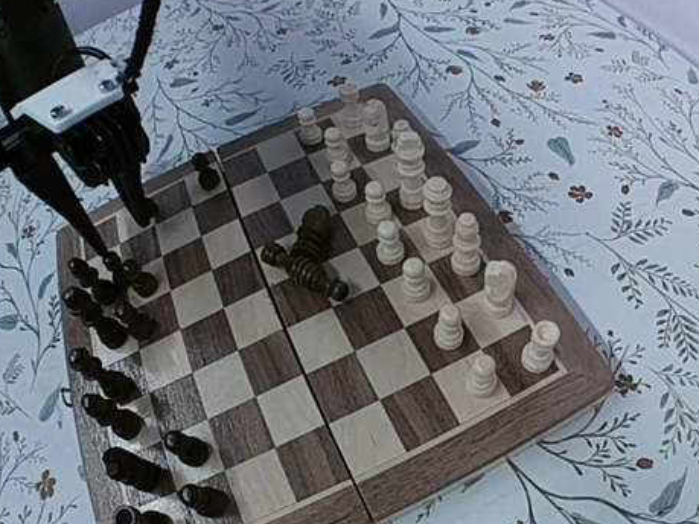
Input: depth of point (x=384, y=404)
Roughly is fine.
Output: 10 inches
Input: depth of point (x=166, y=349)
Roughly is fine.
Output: 11 inches
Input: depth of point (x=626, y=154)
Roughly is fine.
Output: 14 inches
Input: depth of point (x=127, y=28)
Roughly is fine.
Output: 24 inches
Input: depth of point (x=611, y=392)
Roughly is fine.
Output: 9 inches
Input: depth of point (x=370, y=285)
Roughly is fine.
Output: 12 inches
